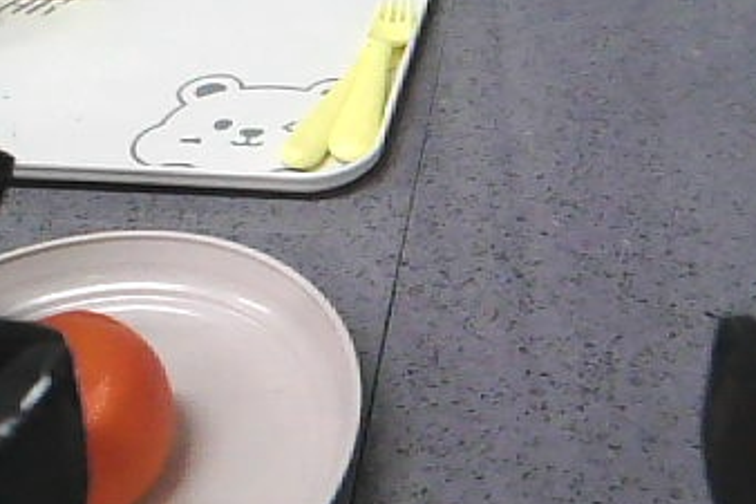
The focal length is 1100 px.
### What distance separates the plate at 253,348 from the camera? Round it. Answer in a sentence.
That's 0.41 metres.

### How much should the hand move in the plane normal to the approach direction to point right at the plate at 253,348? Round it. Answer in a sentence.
It's 0.05 metres to the left and 0.15 metres down in the gripper's frame.

